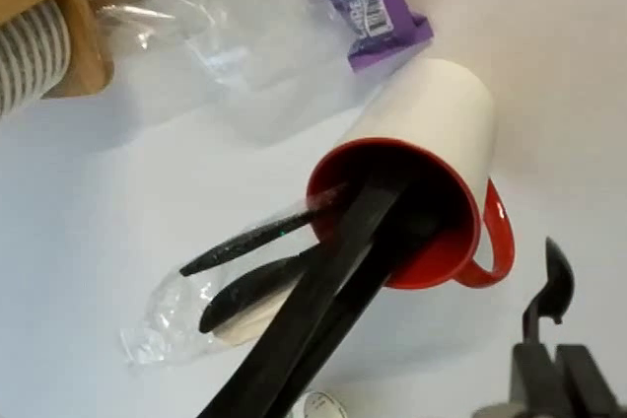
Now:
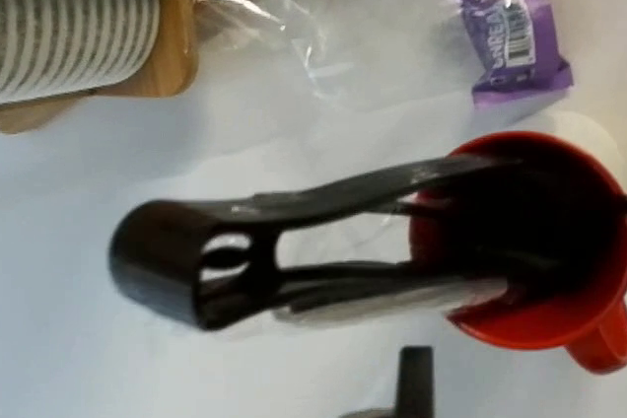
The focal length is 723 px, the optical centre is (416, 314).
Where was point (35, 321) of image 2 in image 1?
[43, 273]
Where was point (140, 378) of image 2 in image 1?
[142, 305]
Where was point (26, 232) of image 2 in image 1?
[12, 204]
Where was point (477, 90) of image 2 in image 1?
[352, 56]
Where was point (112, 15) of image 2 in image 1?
[29, 50]
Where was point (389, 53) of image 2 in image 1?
[273, 27]
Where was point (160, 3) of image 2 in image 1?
[65, 20]
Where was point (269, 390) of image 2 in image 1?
hidden
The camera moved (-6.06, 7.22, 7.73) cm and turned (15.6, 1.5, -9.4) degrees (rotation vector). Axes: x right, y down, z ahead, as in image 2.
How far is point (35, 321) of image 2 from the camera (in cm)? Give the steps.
Same point in image 1: (43, 273)
Lens distortion: small
With the camera's turn undone = (43, 273) rotated by (-15.6, -1.5, 9.4) degrees = (10, 408)
Parallax in y = 408 - 321 = 87 px
Pixels from centre = 408 - 314 = 94 px
Depth = (focal length · move down - pixels from centre · move ahead) / parallax = (723 · 7.22 - 94 · 7.73) / 87 = (5220.06 - 726.62) / 87 = 4493.44 / 87 = 51.6 cm
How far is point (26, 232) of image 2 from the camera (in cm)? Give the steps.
Same point in image 1: (12, 204)
Lens distortion: small
With the camera's turn undone = (12, 204) rotated by (-15.6, -1.5, 9.4) degrees = (1, 335)
Parallax in y = 335 - 232 = 103 px
Pixels from centre = 335 - 314 = 21 px
Depth = (focal length · move down - pixels from centre · move ahead) / parallax = (723 · 7.22 - 21 · 7.73) / 103 = (5220.06 - 162.33) / 103 = 5057.73 / 103 = 49.1 cm
